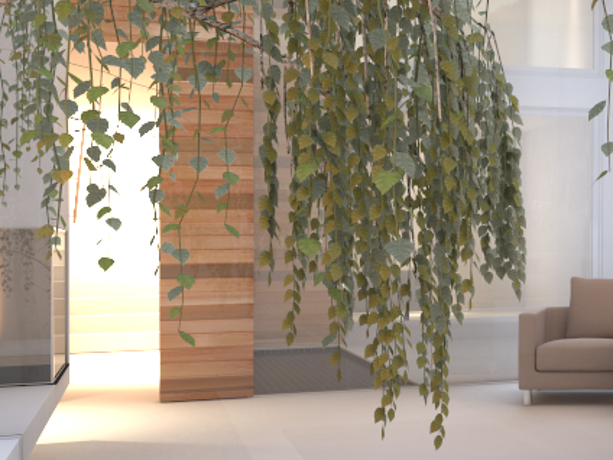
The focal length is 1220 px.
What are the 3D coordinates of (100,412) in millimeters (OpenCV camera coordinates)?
(-591, 561, 3996)

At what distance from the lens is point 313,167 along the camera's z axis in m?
1.57

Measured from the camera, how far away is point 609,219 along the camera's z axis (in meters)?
4.20

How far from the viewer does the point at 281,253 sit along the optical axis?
13.3 ft

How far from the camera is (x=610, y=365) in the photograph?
4194mm

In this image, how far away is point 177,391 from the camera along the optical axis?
13.2 feet

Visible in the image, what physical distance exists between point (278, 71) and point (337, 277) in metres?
0.27

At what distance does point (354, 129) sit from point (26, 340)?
2.56 meters

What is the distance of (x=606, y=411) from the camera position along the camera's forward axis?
4.19 m

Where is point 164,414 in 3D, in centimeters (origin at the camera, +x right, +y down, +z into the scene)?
(-41, 57, 402)

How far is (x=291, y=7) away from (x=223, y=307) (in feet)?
6.39

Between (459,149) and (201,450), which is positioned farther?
(201,450)

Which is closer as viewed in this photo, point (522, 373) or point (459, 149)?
point (459, 149)

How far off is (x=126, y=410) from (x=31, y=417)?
26cm

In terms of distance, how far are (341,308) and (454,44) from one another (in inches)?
15.0

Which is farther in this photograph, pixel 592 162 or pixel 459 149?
pixel 592 162

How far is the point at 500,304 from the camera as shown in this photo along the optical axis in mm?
4148

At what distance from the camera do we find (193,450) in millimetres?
4026

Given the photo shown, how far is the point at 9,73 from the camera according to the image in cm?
398

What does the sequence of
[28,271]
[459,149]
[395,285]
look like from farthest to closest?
[28,271] > [395,285] > [459,149]

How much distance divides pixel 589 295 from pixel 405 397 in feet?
2.38

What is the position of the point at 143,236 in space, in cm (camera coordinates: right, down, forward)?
(-48, 2, 402)

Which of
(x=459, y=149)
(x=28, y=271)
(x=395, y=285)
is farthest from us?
(x=28, y=271)
